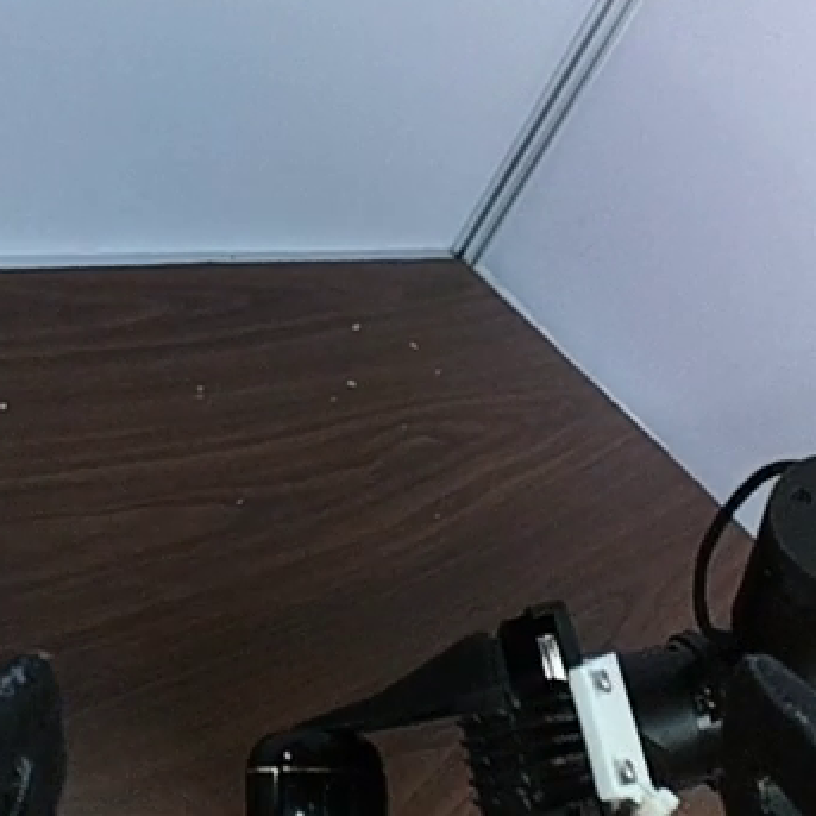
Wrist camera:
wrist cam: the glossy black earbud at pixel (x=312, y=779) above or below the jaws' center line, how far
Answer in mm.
To line the gripper up with the glossy black earbud at pixel (x=312, y=779) in its own frame, it must move 154 mm down.
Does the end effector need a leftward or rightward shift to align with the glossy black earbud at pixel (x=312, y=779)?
In the photo, the glossy black earbud at pixel (x=312, y=779) is found to the left of the gripper.
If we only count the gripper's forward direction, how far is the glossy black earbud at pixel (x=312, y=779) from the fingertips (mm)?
Measured along the approach axis, the fingertips are short of the glossy black earbud at pixel (x=312, y=779) by 82 mm.
